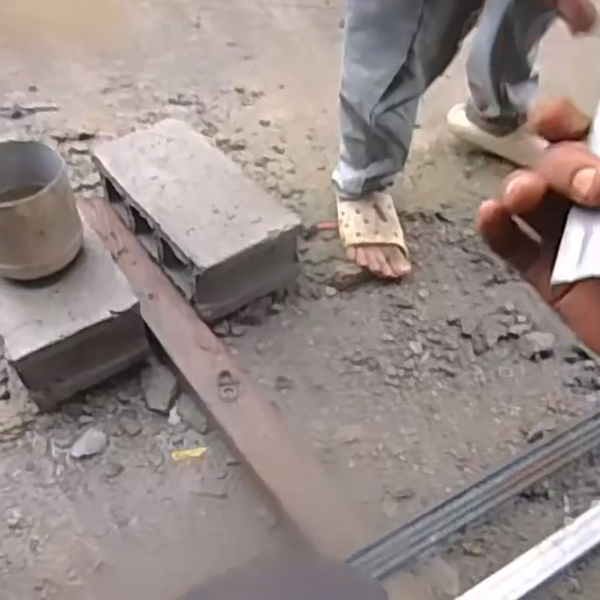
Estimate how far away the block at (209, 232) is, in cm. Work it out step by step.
Endpoints: (136, 129), (271, 293)
Physical size ≈ 37.1 cm
Size in pixels = √((271 − 136)² + (293 − 129)²) = 212 px
Focal length ≈ 660 px
Depth = focal length × physical size ÷ size in pixels = 660 × 37.1 ÷ 212 = 115.5 cm
